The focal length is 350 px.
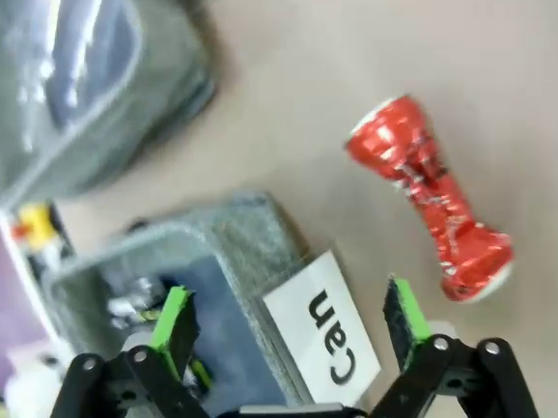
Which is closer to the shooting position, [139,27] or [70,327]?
[139,27]

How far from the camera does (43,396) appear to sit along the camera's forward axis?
38.3cm

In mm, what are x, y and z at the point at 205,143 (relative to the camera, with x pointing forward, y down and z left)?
(273, -52, 59)

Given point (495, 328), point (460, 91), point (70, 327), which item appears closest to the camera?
point (460, 91)

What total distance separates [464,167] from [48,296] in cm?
36.0

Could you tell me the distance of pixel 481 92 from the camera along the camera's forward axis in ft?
0.627

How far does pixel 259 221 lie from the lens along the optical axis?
0.766 feet

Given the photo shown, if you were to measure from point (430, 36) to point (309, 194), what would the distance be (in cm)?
13.9

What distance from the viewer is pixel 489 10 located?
17.4cm

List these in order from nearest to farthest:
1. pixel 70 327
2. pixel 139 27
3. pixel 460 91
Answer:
pixel 139 27
pixel 460 91
pixel 70 327

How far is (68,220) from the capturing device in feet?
1.194

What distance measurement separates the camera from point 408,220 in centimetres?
22.8

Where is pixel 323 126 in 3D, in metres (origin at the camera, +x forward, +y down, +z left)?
(0.236, -0.056, -0.031)

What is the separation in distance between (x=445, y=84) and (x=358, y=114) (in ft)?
0.204

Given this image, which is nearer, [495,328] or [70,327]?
[495,328]

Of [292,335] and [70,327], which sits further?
[70,327]

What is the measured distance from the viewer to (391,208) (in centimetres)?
23.1

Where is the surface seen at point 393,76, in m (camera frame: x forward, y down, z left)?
(0.211, -0.087, -0.075)

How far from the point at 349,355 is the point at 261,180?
0.145 m

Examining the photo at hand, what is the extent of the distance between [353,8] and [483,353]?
8.57 inches

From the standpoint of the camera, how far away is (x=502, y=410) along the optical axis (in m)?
0.065

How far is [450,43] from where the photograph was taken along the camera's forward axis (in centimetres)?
19.1
